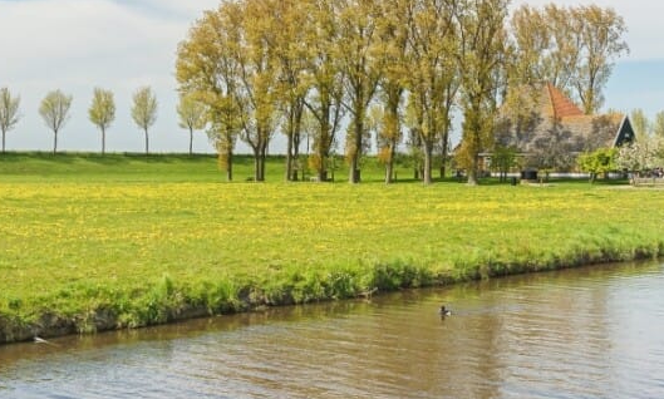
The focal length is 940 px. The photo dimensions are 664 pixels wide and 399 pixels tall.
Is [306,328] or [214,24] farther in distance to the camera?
[214,24]

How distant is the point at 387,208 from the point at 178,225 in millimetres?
11812

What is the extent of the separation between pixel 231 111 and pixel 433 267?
49.0 meters

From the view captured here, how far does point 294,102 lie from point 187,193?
20999 millimetres

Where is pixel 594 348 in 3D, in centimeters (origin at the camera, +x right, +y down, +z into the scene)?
(425, 240, 1536)

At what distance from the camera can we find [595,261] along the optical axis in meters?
28.2

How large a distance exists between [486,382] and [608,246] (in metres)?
17.1

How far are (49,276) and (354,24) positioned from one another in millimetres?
50716

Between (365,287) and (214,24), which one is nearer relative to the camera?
(365,287)

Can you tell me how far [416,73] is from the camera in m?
65.6

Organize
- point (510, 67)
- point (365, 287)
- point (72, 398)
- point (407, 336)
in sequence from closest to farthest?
point (72, 398), point (407, 336), point (365, 287), point (510, 67)

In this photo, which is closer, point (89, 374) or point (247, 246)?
point (89, 374)

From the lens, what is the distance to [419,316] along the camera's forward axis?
1845cm

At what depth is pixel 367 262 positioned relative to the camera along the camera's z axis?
72.9 ft

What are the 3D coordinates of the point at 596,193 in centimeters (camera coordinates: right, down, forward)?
(1590, -35, 5636)

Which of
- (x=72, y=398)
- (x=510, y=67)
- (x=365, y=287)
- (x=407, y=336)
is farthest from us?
(x=510, y=67)

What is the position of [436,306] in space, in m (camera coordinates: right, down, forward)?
(2.17, 2.22, 19.75)

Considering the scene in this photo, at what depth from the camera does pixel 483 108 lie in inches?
2784

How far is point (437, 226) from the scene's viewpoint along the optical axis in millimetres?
31859

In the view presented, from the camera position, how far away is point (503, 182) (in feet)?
260

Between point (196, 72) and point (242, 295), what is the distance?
2097 inches

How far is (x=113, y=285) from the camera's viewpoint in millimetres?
18230

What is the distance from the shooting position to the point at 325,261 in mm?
22180
